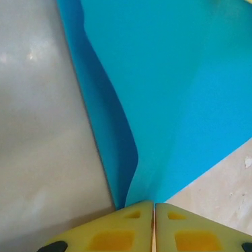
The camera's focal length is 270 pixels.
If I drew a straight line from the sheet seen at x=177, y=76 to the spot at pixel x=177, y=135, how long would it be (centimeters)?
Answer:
About 2.2 cm.
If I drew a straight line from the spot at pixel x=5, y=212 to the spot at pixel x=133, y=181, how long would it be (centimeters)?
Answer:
About 3.9 cm.
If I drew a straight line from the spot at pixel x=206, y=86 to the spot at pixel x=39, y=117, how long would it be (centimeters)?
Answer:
About 6.6 cm.
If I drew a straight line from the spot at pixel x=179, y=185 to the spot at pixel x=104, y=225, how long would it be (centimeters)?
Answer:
About 4.0 cm.
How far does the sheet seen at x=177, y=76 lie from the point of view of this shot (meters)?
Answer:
It's about 0.094 m away.
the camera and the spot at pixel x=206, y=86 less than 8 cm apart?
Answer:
Nope
